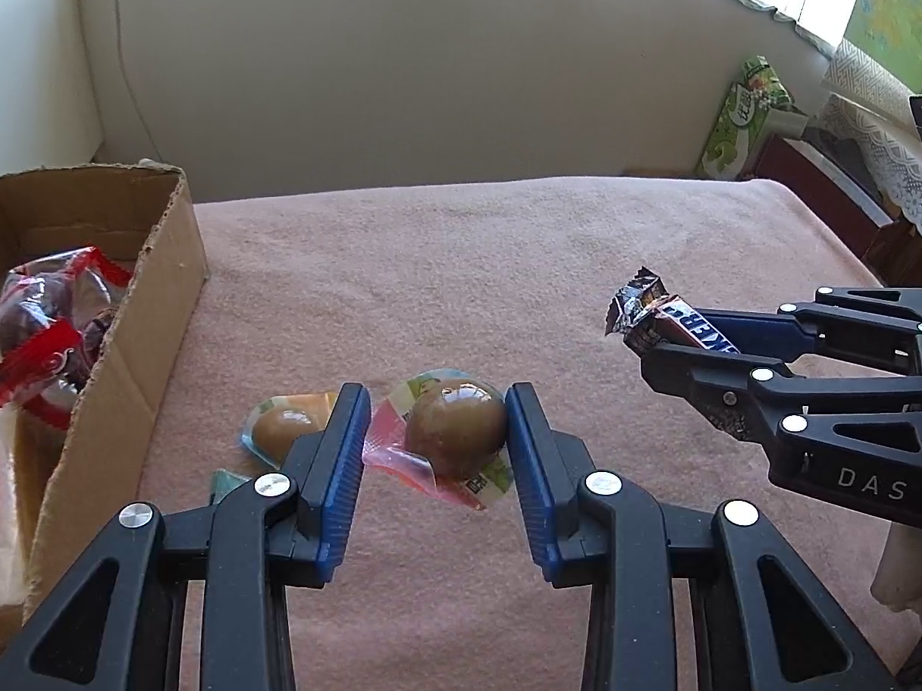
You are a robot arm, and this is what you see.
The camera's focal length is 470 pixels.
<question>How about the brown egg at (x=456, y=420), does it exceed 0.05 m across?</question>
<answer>no</answer>
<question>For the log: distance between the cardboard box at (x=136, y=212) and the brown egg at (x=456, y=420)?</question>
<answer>20.9 cm</answer>
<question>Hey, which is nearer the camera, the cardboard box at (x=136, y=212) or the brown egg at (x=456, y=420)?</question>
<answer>the brown egg</answer>
